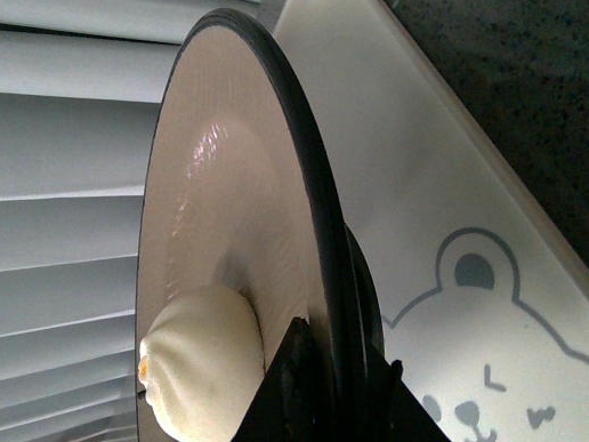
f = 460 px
Q1. what's the real distance point (x=509, y=318) to point (x=41, y=161)
A rough figure will do.
A1. approximately 34 centimetres

Q2. What is the distance between the camera and point (x=588, y=272)? A rough figure will do.
A2. approximately 13 centimetres

Q3. Check if point (x=37, y=214) is closer to camera than point (x=494, y=398). Write 1 for yes and 0 for no.
A3. 0

Q4. Farther one, point (x=41, y=161) or point (x=492, y=10)?
A4. point (x=41, y=161)

